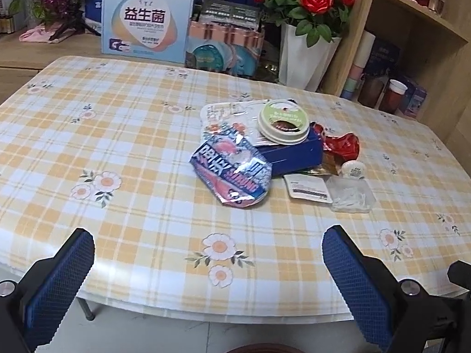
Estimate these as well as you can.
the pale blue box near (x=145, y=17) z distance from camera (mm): 744
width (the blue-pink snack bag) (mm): 86
